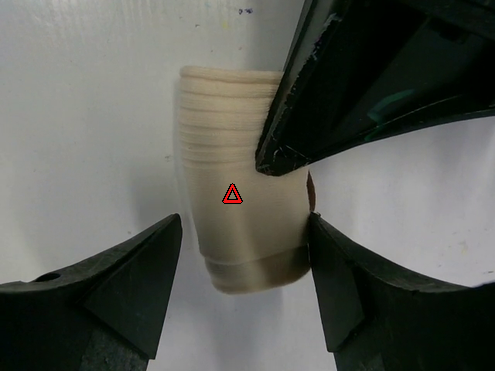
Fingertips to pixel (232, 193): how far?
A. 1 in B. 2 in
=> A
